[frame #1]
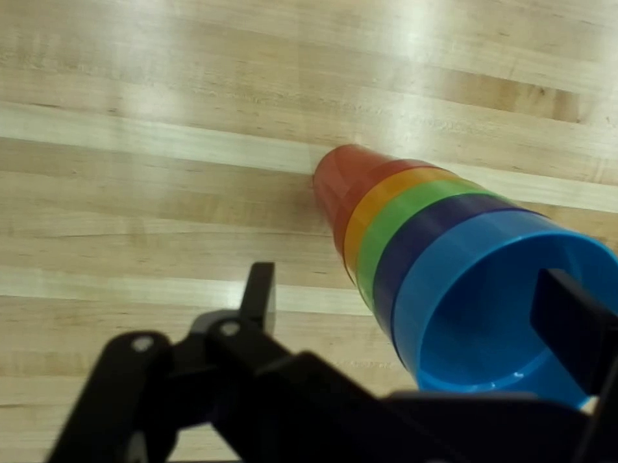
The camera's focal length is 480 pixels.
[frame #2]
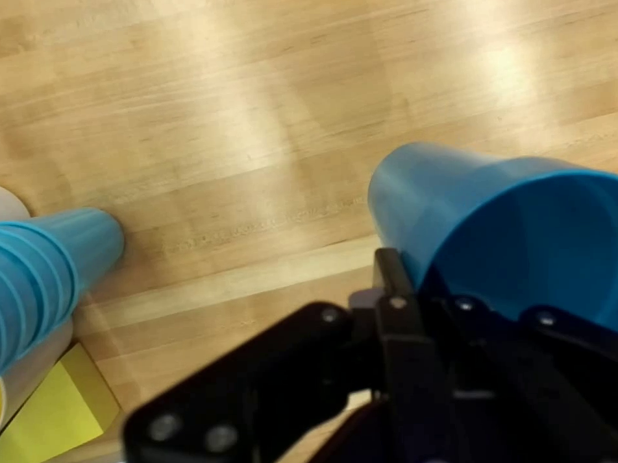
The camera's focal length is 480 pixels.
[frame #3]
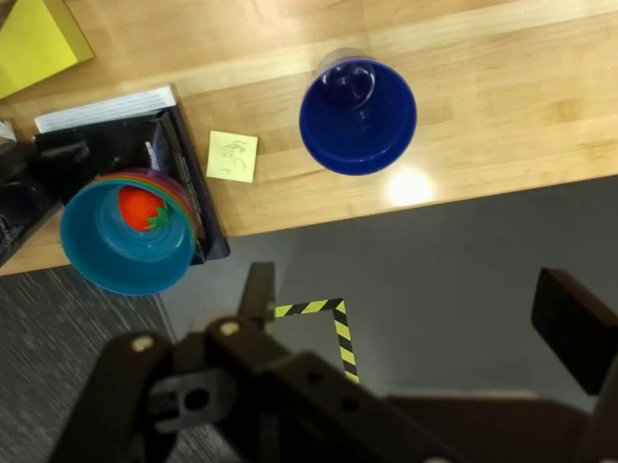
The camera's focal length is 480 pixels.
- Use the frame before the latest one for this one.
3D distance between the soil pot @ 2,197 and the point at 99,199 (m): 0.07
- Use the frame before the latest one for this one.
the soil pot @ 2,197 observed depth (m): 0.38
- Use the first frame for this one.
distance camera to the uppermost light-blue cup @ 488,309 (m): 0.24
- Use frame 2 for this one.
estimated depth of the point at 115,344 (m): 0.43
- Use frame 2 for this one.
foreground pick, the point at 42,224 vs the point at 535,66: point at 42,224
